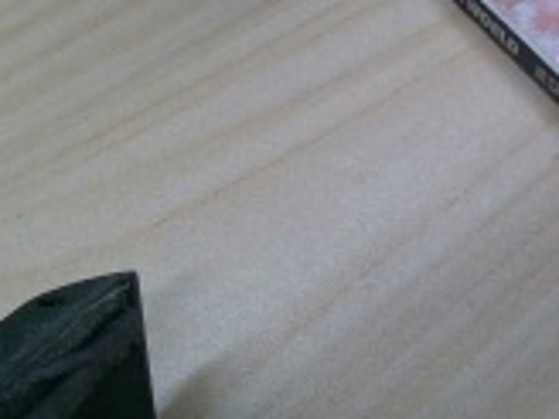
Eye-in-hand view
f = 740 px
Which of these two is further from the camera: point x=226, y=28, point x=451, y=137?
point x=226, y=28
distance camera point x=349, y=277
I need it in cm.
10.7
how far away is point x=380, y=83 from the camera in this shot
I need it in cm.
12.4
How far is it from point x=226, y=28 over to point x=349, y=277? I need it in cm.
5.4
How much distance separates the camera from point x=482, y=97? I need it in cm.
11.9
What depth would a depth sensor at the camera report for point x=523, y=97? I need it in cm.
11.7
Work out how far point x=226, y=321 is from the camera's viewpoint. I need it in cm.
10.8
